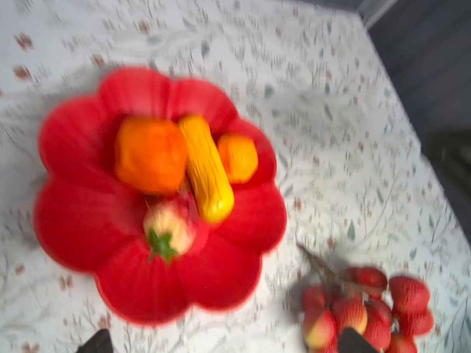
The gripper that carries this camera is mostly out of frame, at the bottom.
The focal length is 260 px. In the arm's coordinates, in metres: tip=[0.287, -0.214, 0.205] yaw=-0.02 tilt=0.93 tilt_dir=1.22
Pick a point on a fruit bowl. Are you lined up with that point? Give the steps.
Fruit bowl: at (76, 219)
Going straight down, the gripper lands at: (152, 326)
Offset right in the image: about -0.071 m
Offset up in the image: about 0.084 m
Image right, in the arm's axes = (cos(yaw), sin(yaw)) = (cos(-0.02), sin(-0.02)) = (1.000, -0.020)
Image up, in the arm's axes = (-sin(yaw), cos(yaw)) = (0.020, 1.000)
Move = offset right * image right + offset up * image up = -0.071 * (1.000, -0.020) + 0.084 * (0.020, 1.000) = (-0.069, 0.085) m
New position = tip + move = (0.287, -0.214) + (-0.069, 0.085) = (0.218, -0.129) m
Length of the move = sqrt((-0.069)^2 + 0.085^2) = 0.109 m
Lined up (within 0.02 m)? 0.109 >= 0.02, so no
